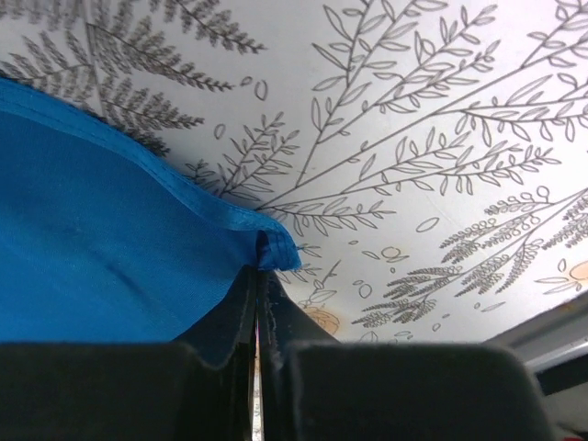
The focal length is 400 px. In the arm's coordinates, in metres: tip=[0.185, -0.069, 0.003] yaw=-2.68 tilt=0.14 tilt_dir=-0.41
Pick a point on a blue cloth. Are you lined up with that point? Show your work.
Blue cloth: at (46, 241)
Where the gripper would land: (258, 272)
Gap right in the picture ≈ -0.077 m
Gap up in the picture ≈ 0.014 m
Picture right, in the arm's axes = (cos(yaw), sin(yaw)) = (cos(-2.68), sin(-2.68)) = (-0.895, -0.445)
Picture up, in the arm's axes = (-sin(yaw), cos(yaw)) = (0.445, -0.895)
Move = gap right × picture right + gap up × picture up = -0.077 × (-0.895, -0.445) + 0.014 × (0.445, -0.895) = (0.075, 0.022) m
New position = tip + move = (0.185, -0.069) + (0.075, 0.022) = (0.260, -0.047) m
Length of the move = √(0.075² + 0.022²) = 0.078 m
Lined up (within 0.02 m)? 0.078 ≥ 0.02, so no
